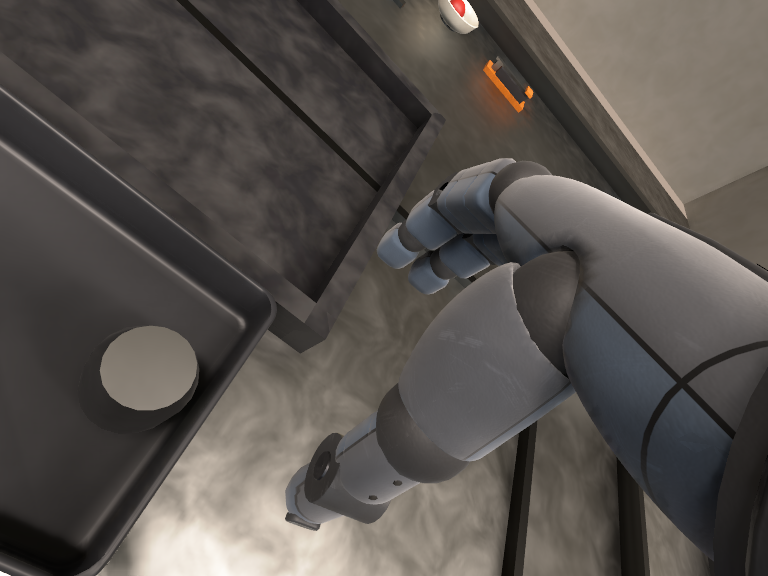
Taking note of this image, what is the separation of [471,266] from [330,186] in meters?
0.373

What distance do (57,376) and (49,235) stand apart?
109mm

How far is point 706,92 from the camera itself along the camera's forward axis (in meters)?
5.742

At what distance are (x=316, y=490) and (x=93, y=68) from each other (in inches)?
17.50

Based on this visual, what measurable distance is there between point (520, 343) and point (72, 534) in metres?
0.325

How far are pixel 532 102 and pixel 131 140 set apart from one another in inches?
46.20

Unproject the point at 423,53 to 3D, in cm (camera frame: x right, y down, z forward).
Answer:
(8.6, -51.2, 89.2)

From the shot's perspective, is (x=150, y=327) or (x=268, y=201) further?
(x=268, y=201)

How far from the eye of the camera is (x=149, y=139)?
380mm

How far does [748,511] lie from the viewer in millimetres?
39

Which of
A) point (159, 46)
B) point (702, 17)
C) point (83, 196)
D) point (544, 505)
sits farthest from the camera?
point (702, 17)

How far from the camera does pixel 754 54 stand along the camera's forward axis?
5303 millimetres

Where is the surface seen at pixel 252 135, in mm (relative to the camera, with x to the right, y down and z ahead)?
(-148, -171, 458)

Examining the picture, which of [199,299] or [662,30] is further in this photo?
[662,30]

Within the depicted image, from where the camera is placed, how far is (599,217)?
7.3 cm

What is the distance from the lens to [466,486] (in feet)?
1.577

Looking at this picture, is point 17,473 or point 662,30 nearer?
point 17,473

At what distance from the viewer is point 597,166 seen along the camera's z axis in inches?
54.27

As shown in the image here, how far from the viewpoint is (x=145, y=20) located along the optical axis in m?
0.427

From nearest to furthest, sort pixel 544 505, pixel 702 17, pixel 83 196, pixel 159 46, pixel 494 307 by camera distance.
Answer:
1. pixel 494 307
2. pixel 83 196
3. pixel 159 46
4. pixel 544 505
5. pixel 702 17

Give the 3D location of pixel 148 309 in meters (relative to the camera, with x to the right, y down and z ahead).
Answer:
(-0.193, 0.018, 0.335)

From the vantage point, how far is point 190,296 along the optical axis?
1.180 ft

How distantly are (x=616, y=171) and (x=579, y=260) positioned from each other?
1549 mm
